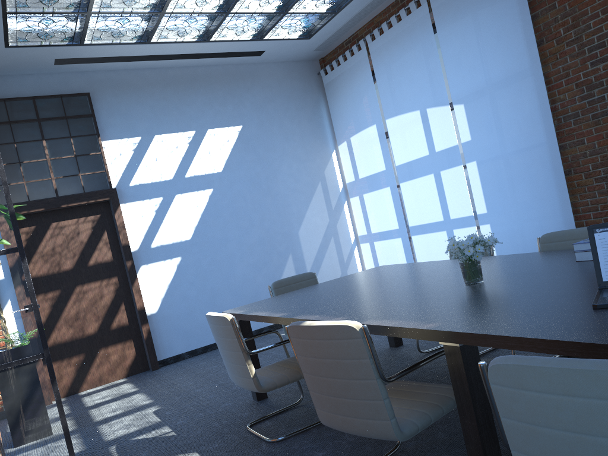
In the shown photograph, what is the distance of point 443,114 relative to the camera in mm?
6419

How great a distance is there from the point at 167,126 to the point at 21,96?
180 cm

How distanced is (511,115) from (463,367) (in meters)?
4.18

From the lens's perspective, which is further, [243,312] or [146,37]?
[146,37]

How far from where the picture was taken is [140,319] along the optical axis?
685cm

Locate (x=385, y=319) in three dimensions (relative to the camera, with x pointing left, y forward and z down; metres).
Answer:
(-0.41, 2.65, 0.36)

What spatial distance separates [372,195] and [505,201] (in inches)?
95.4

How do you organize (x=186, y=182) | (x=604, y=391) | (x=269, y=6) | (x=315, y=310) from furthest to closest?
1. (x=186, y=182)
2. (x=269, y=6)
3. (x=315, y=310)
4. (x=604, y=391)

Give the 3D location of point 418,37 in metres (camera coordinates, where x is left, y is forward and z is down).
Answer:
(-1.41, 6.50, -2.62)

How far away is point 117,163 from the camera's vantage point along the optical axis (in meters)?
6.95

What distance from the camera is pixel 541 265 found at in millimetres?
3191

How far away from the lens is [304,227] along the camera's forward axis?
8196 millimetres

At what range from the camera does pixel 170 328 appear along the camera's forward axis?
7108mm

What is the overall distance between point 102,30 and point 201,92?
189 cm

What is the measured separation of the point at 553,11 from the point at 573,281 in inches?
144

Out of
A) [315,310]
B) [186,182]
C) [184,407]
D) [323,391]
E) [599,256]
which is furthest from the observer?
[186,182]

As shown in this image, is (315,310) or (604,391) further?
(315,310)

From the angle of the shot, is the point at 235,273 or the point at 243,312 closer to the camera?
the point at 243,312

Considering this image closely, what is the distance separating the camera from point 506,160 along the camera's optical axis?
5.77 meters

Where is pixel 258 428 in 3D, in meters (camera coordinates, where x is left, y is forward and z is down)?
(0.33, 3.86, 1.32)

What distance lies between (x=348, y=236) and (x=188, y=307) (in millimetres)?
2842

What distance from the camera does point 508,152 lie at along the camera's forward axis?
573cm

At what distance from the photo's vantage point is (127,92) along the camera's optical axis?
23.2ft
